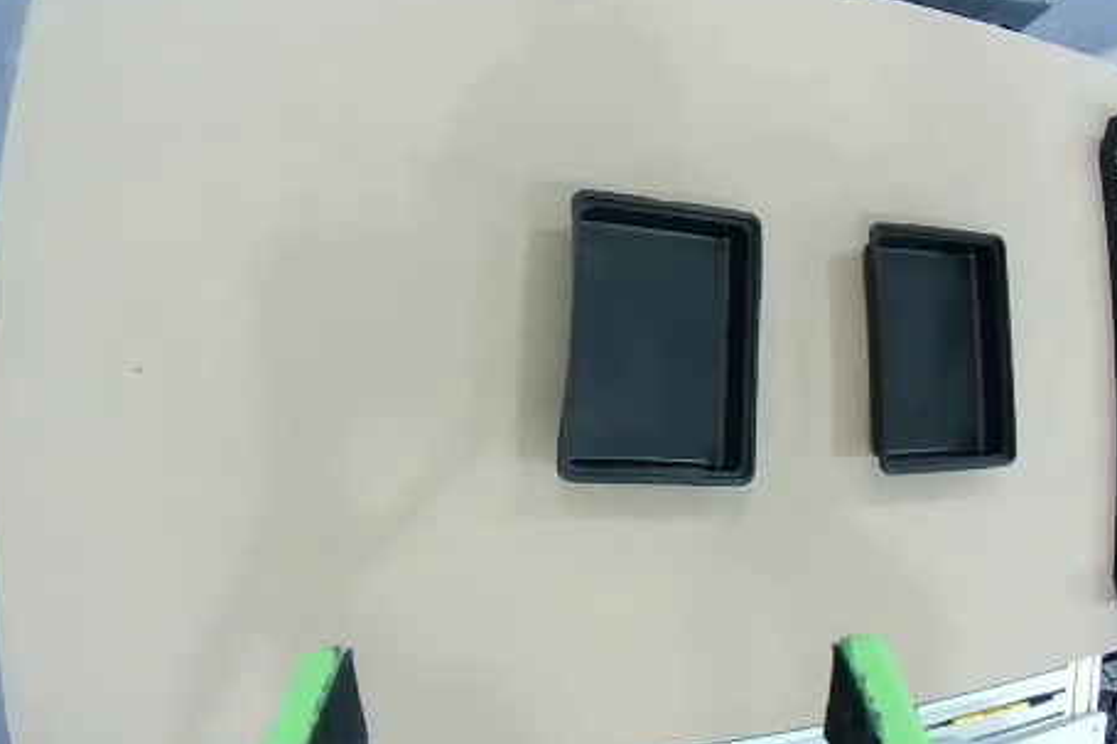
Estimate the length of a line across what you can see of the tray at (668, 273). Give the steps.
True span ≈ 12.9 cm
Edges: (571, 337), (757, 342)
Apparent span = √((757 - 571)² + (342 - 337)²) = 186 px
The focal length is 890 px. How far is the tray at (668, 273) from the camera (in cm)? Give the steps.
Distance = focal length · true span / apparent span = 890 · 12.9 / 186 = 61.7 cm
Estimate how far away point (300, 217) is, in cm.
54.5
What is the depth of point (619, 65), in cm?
61.1
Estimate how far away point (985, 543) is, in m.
0.691
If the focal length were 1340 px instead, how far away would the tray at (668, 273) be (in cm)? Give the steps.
Distance = focal length · true span / apparent span = 1340 · 12.9 / 186 = 92.9 cm
